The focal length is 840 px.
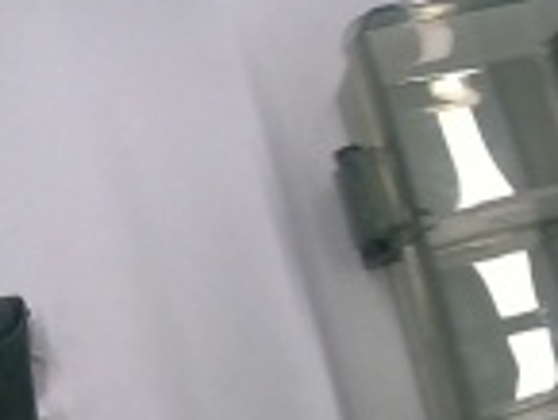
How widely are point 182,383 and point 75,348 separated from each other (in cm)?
2.8

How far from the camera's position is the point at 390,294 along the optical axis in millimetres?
218

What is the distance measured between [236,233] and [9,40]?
0.08m

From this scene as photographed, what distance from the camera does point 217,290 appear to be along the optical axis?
214 millimetres

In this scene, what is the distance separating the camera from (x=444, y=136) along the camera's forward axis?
0.752ft

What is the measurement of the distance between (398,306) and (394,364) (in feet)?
0.05

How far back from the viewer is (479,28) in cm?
22.2

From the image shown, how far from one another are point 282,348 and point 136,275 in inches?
1.64

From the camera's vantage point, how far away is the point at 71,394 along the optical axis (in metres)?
0.20

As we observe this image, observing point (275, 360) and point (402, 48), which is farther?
point (402, 48)

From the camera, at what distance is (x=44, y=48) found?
0.737 ft

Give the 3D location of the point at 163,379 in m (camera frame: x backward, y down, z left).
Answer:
(-0.207, 0.043, 0.029)

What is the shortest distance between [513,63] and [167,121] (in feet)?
0.32

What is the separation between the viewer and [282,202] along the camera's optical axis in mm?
221

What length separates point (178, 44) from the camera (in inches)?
9.02

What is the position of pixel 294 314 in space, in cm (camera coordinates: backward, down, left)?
(-21.4, 2.7, -0.4)

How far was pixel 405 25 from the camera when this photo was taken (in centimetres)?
19.4

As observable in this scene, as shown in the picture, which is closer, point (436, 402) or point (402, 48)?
point (436, 402)

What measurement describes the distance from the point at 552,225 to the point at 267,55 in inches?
3.53

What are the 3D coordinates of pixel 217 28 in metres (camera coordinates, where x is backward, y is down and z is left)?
(-0.231, -0.048, 0.016)
